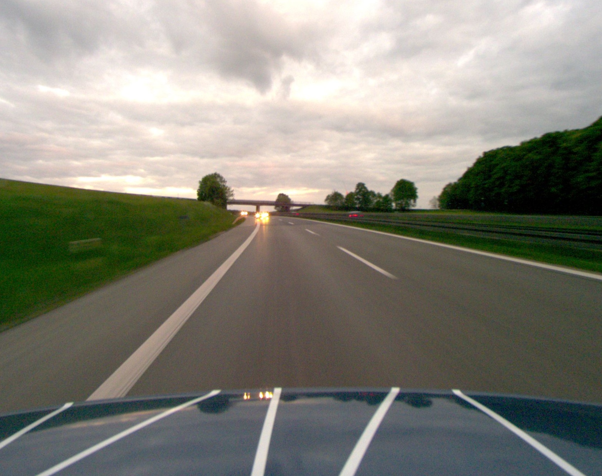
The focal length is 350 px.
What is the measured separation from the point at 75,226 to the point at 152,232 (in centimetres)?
447

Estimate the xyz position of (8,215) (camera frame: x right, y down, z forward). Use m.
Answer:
(-9.37, -0.70, 10.52)

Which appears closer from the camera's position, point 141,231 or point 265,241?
point 141,231

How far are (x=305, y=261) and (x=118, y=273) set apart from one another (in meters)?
5.46

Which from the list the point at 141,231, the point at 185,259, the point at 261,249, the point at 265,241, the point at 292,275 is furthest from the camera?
the point at 265,241

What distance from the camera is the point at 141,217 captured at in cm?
1852

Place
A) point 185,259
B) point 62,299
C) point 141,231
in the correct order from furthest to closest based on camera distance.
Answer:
point 141,231 → point 185,259 → point 62,299

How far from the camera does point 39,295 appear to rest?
248 inches

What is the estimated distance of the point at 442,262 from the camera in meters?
10.4

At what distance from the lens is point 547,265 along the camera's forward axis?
9.37 m

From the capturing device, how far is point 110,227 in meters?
14.4

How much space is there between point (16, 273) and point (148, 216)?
13.9m

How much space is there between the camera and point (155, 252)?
509 inches

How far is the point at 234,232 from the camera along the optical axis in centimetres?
2701

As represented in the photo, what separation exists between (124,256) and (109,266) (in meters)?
0.88

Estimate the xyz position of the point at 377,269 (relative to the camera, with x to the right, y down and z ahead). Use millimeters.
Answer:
(2002, 809, 9600)

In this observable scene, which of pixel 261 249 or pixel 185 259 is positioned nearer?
pixel 185 259

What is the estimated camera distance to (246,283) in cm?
806

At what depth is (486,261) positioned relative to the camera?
1042 cm

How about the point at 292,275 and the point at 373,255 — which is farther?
the point at 373,255

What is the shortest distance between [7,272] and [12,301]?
185 cm

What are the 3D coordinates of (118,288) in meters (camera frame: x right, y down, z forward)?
(-4.23, 1.14, 7.84)

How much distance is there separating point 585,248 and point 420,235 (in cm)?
1016
